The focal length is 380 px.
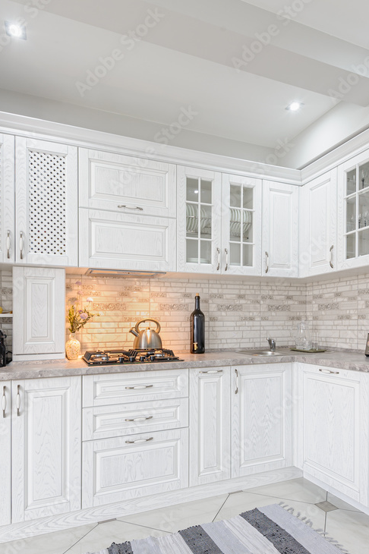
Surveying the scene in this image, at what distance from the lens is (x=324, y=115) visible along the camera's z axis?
3.17m

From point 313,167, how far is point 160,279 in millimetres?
1578

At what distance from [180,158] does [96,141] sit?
624 mm

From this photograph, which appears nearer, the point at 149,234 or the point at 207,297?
the point at 149,234

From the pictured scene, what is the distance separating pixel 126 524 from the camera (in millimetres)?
2176

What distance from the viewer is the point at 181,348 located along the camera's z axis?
10.4 feet

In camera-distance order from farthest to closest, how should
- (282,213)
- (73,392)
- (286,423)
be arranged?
(282,213), (286,423), (73,392)

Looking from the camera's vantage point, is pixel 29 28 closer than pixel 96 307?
Yes

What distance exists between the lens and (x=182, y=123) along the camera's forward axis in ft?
10.8

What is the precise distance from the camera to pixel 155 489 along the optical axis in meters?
2.35

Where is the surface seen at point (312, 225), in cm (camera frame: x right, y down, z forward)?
(108, -42, 323)

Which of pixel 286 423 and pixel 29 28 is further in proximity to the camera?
pixel 286 423

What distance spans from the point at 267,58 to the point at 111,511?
9.31 ft

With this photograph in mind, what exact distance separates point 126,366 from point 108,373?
12cm

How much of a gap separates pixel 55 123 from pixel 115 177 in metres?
0.50

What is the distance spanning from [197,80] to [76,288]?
1.71 meters

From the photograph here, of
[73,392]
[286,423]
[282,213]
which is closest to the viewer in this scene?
[73,392]

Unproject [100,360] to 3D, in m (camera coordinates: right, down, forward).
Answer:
(-0.53, 0.53, 2.41)

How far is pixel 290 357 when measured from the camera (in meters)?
2.82

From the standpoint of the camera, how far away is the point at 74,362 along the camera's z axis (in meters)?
2.53

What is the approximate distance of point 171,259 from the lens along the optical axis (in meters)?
2.86

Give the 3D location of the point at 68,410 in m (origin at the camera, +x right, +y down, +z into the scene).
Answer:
(-0.68, 0.80, 2.22)

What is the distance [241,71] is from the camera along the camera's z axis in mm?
2669
